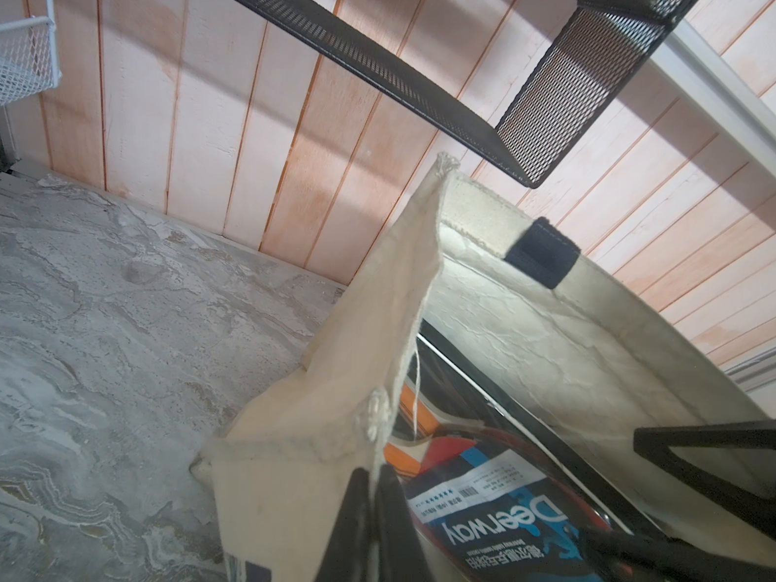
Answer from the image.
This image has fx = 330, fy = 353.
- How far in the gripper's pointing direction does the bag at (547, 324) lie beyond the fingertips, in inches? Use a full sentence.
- Only counting the approach direction, the bag at (547, 324) is forward of the fingertip plane by 3.7 inches.
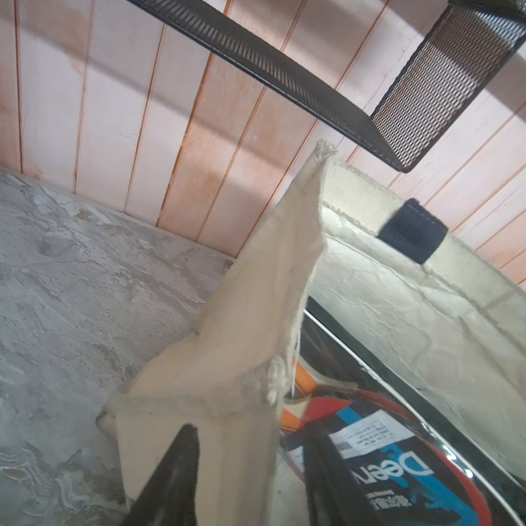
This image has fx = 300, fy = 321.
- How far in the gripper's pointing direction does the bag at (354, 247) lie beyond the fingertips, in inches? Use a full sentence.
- Only counting the approach direction, the bag at (354, 247) is forward of the fingertip plane by 3.8 inches.
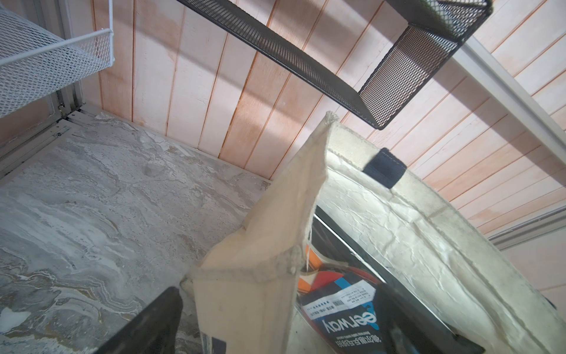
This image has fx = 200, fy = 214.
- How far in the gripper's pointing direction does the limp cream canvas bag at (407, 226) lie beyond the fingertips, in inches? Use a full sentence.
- Only counting the approach direction, the limp cream canvas bag at (407, 226) is forward of the fingertip plane by 3.7 inches.
